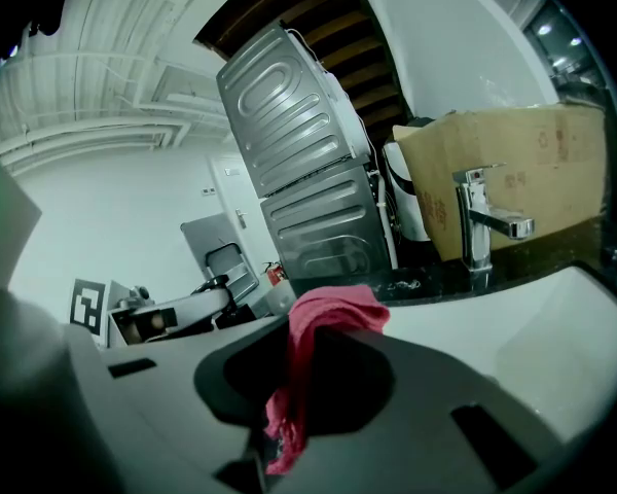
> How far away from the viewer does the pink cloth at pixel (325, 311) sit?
Maybe 3.8 in.
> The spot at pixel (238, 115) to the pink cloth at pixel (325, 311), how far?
About 35.3 in.
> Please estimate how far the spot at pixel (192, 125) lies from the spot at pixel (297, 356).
Around 102.9 in, point to point.
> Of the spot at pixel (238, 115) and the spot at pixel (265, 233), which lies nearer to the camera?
Should be the spot at pixel (238, 115).
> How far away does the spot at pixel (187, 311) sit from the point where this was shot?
Somewhere near 4.7 in.
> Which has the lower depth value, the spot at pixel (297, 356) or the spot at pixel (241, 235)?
Going with the spot at pixel (297, 356).
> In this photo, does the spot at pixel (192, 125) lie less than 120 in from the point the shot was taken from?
Yep
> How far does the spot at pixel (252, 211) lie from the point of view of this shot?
The spot at pixel (252, 211) sits about 97.2 in away.
